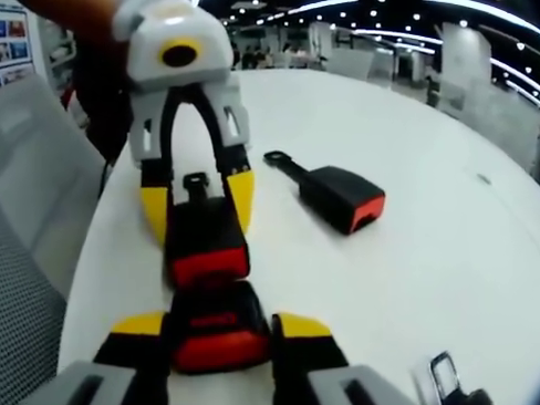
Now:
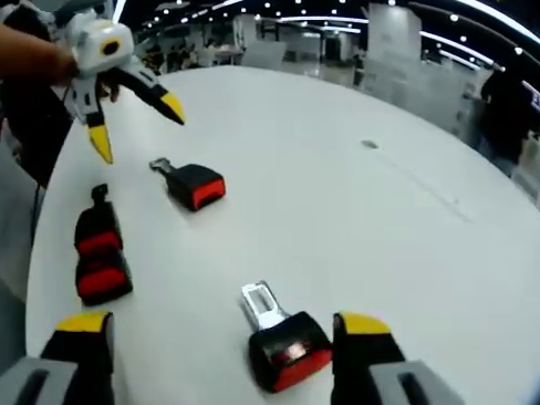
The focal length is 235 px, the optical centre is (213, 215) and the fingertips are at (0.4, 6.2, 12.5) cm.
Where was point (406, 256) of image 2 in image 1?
out of view
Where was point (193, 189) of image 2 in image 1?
[354, 206]
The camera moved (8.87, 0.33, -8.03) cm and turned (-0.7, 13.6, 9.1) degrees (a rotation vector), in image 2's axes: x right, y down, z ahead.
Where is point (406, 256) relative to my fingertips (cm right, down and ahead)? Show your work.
In image 1: out of view, so can't triangulate
Depth ≈ 19.2 cm
Right of the camera ≈ 21.4 cm
Down from the camera ≈ 4.5 cm
Offset = (right, down, depth) − fingertips = (21.4, 4.5, 19.2) − (0.4, 6.2, 12.5) = (21.0, -1.7, 6.7) cm
Between the fingers? no
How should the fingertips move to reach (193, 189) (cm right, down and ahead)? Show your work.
In image 1: (354, 206)
Lens distortion: too large to triangulate
Depth ≈ 25.7 cm
Right of the camera = (x − centre x) × depth / focal length = (193 − 213) × 25.7 / 235 = -2.2 cm
Down from the camera = (y − centre y) × depth / focal length = (189 − 215) × 25.7 / 235 = -2.8 cm
Offset = (right, down, depth) − fingertips = (-2.2, -2.8, 25.7) − (0.4, 6.2, 12.5) = (-2.6, -9.0, 13.2) cm
Between the fingers? no
